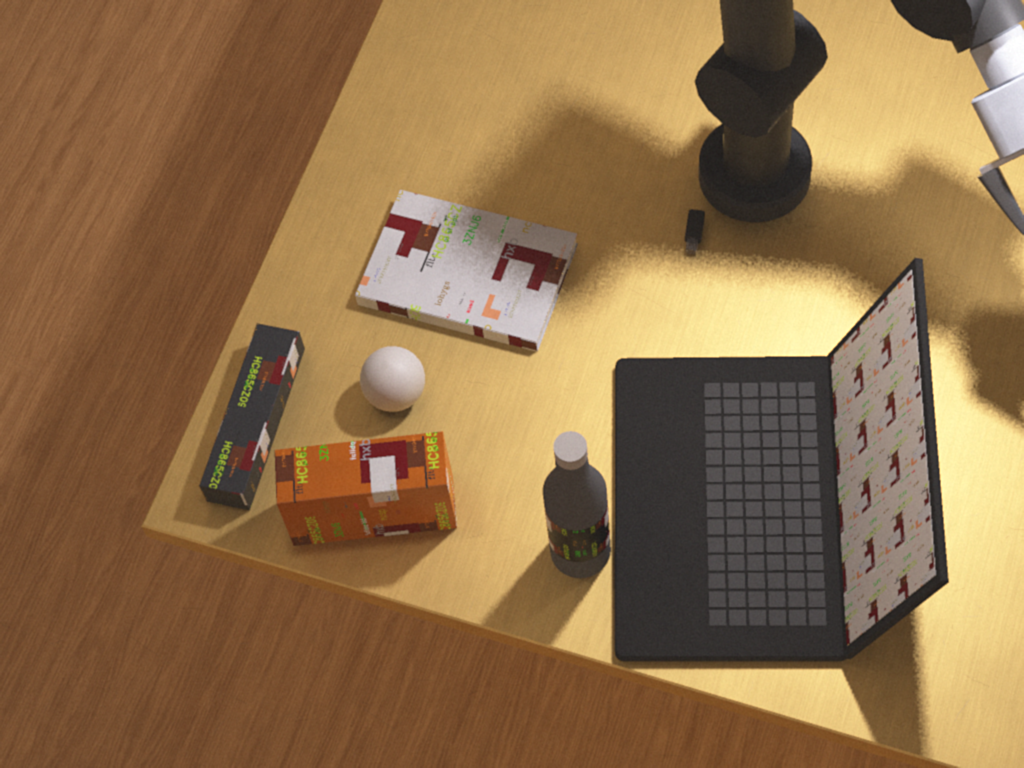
The book at column 467, row 270 sits 2.15 m from the camera.
The actual length of the box at column 252, row 417 is close to 0.20 m.
End to end, the book at column 467, row 270 spans about 0.20 m.
The width across the ball at column 392, row 378 works out to 0.06 m.
The box at column 252, row 417 measures 0.05 m across.
The camera sees the box at column 252, row 417 at a depth of 2.06 m.
